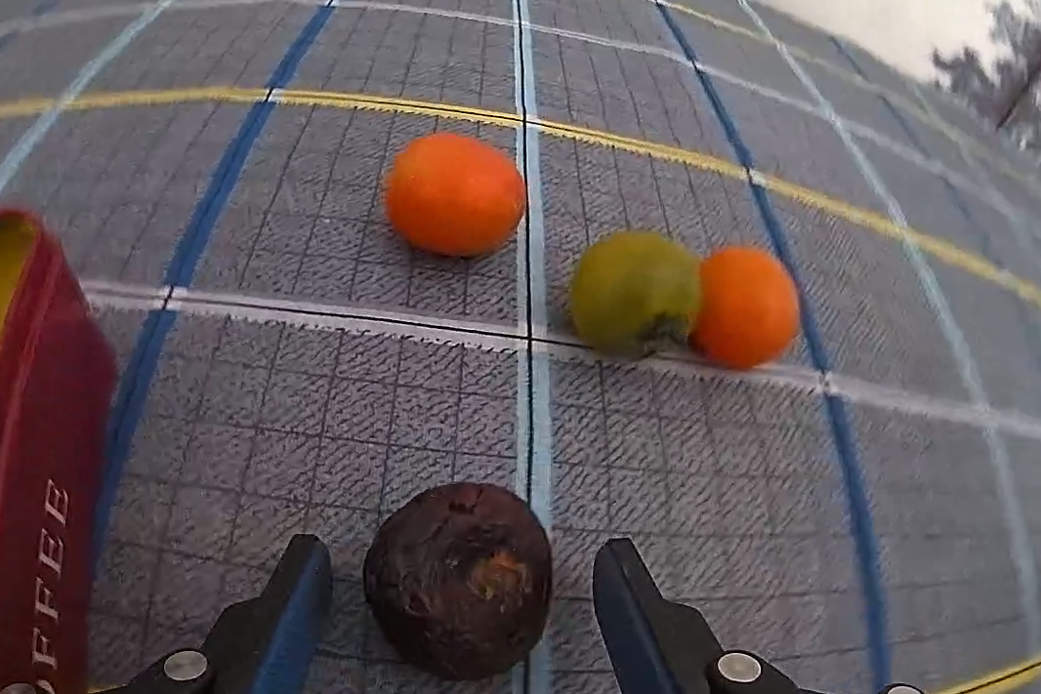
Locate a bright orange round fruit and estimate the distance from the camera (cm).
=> [454, 193], 16 centimeters
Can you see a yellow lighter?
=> No.
